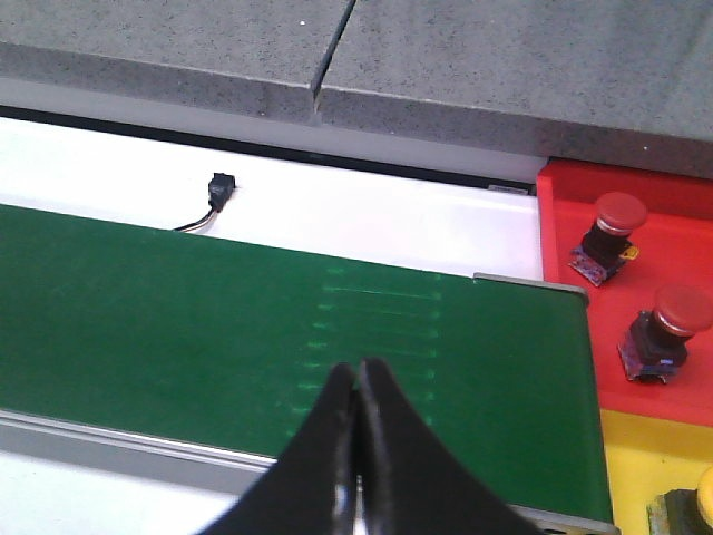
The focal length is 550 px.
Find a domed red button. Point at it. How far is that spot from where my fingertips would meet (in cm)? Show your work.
Where the fingertips would meet: at (367, 405), depth ≈ 11.7 cm
Domed red button: at (622, 212), depth ≈ 42.0 cm
Ahead = object depth − fingertip depth = 42.0 − 11.7 = 30.3 cm
Right of the fingertips ≈ 20.2 cm
Down from the fingertips ≈ -6.4 cm
Distance = √(ahead² + right² + down²) = √(30.3² + 20.2² + (-6.4)²) = 37.0 cm
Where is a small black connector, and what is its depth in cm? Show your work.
Location: (221, 186)
Edge pixels: (211, 206), (227, 175)
Apparent size = √((227 − 211)² + (206 − 175)²) = 35 px
Physical size ≈ 3.4 cm
Distance from the camera = focal length × physical size / apparent size = 550 × 3.4 / 35 = 53.4 cm
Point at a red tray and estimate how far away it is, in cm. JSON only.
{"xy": [674, 240], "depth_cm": 51.1}
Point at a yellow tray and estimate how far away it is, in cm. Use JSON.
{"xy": [654, 456], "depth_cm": 37.3}
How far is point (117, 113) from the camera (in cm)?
56.8
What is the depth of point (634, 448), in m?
0.38
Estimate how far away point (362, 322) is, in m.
0.35
